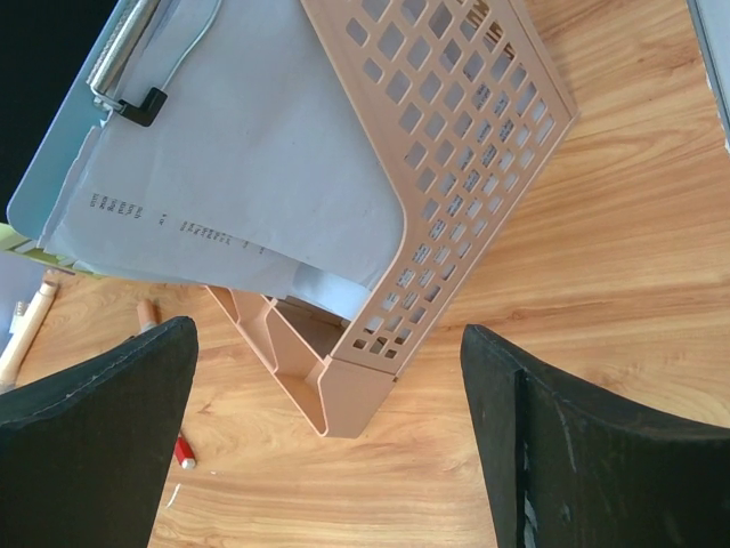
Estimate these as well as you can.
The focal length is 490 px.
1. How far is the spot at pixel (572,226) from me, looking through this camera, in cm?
36.2
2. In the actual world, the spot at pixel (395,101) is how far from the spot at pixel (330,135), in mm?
43
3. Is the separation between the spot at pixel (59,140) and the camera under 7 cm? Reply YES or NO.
NO
